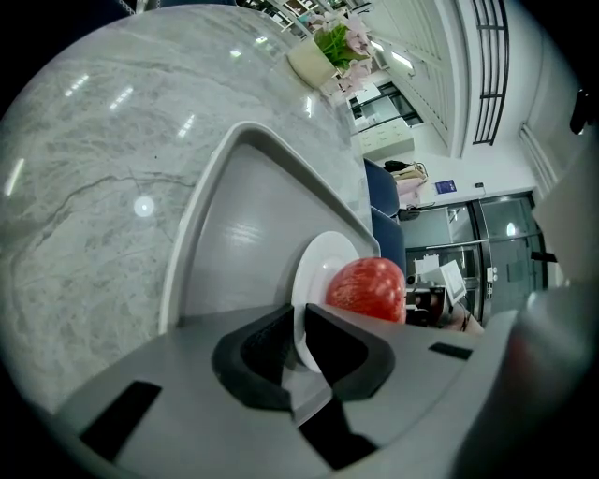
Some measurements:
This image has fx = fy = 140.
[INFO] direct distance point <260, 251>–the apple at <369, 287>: 10.0 cm
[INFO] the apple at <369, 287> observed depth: 11.6 cm
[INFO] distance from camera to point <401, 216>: 247.7 cm
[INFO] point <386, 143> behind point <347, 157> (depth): 242.7 cm
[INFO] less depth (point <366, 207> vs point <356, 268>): point <356, 268>
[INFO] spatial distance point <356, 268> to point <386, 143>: 411.6 cm
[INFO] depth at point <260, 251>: 10.9 cm
